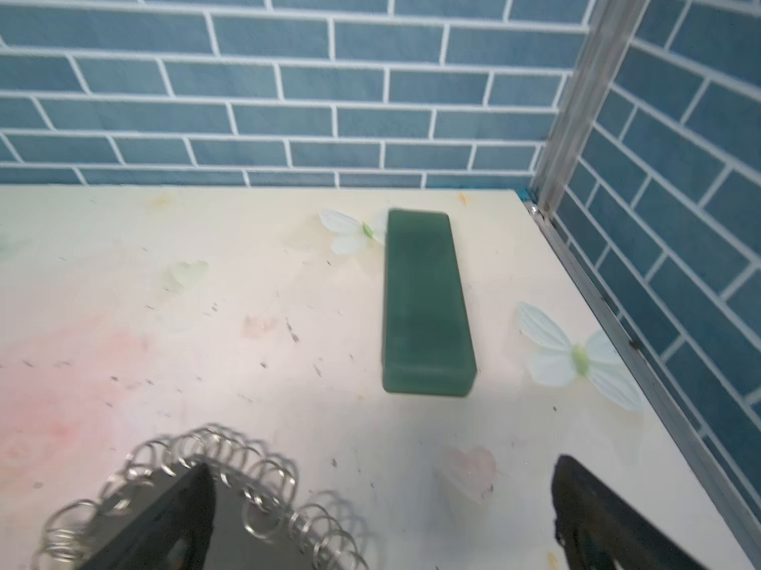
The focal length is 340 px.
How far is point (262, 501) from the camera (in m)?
0.205
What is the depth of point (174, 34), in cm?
35.5
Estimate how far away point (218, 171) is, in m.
0.461
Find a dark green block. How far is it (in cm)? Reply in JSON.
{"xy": [428, 347], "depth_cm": 25.6}
